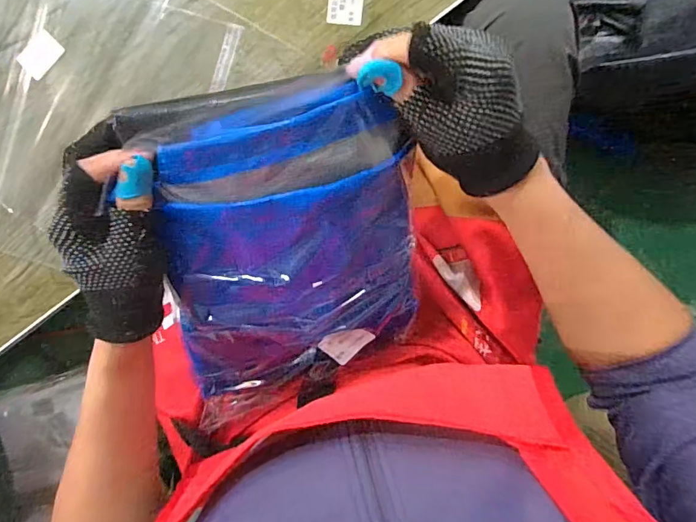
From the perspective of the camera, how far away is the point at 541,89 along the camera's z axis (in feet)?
1.37

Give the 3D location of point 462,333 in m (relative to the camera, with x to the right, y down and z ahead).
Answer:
(0.100, 0.064, 0.462)

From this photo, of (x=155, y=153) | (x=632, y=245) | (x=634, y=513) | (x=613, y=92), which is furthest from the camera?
(x=632, y=245)

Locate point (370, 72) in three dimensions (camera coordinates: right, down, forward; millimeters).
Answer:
(11, -106, 259)

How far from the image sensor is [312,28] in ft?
1.31

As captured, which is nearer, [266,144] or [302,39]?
[266,144]

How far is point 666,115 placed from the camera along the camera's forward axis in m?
0.77

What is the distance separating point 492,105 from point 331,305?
0.17 m

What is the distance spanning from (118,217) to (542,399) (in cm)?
26.3

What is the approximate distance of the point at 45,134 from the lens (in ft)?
1.28

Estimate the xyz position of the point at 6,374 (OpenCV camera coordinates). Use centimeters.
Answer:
(-65.9, 21.9, 83.0)

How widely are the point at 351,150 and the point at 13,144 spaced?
12.91 inches

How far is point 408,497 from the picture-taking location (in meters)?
0.24

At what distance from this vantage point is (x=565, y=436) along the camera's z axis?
258mm

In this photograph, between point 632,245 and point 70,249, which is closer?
point 70,249

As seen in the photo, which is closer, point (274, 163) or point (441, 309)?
point (274, 163)

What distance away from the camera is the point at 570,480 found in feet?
0.78

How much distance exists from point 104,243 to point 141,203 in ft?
0.11

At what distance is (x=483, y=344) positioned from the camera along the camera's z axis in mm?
462

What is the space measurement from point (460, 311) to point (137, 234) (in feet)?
1.00

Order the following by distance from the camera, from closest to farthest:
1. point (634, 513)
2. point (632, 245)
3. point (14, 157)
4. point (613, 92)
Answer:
point (634, 513) < point (14, 157) < point (613, 92) < point (632, 245)

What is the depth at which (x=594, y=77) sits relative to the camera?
0.80 metres

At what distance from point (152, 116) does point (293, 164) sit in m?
0.09
